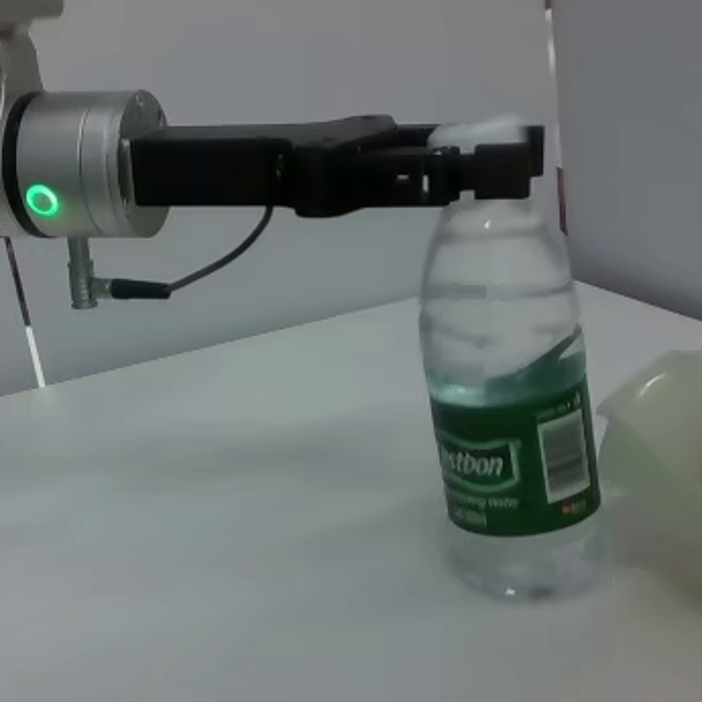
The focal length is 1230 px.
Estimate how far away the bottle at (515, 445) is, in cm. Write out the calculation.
True span ≈ 15.3 cm
Opposite edges: (485, 199), (535, 599)
Span in the image = sqrt((535 - 485)^2 + (599 - 199)^2) = 403 px
Depth = focal length * true span / span in the image = 1230 * 15.3 / 403 = 46.7 cm
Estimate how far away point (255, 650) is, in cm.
47.5
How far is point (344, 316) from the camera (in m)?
0.902
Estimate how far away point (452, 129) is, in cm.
43.0
